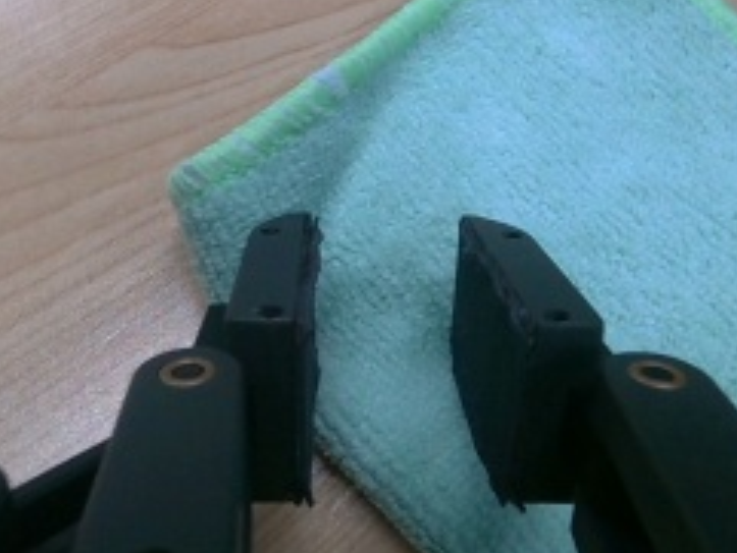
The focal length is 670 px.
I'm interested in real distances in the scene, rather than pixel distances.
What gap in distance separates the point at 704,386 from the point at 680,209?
59mm

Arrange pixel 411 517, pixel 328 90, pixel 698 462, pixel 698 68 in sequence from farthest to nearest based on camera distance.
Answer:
pixel 698 68, pixel 328 90, pixel 411 517, pixel 698 462

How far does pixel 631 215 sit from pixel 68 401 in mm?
99

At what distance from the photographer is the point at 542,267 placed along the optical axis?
0.086m

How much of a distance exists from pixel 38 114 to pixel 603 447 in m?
0.111

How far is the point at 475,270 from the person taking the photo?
92mm

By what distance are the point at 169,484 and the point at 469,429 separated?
0.053 metres

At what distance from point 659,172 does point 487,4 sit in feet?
0.161

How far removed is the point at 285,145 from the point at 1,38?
0.213ft

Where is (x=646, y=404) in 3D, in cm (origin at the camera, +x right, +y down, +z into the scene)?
(2.8, 1.3, 6.8)

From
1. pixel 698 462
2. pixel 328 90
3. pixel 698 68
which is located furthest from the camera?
pixel 698 68

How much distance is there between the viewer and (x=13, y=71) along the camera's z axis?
125mm

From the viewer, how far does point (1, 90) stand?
12.3 centimetres

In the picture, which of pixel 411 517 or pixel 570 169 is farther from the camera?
pixel 570 169

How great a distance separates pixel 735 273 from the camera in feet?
0.378

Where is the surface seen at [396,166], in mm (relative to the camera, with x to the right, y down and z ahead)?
(5, -19, 116)

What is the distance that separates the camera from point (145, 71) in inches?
5.08

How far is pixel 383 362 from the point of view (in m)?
0.100

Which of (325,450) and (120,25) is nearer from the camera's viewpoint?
(325,450)

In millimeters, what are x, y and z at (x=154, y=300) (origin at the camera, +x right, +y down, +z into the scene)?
(-36, 4, 111)

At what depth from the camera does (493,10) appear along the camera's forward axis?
0.138 m

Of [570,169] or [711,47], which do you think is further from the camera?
[711,47]

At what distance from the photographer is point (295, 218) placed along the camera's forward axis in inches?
3.91
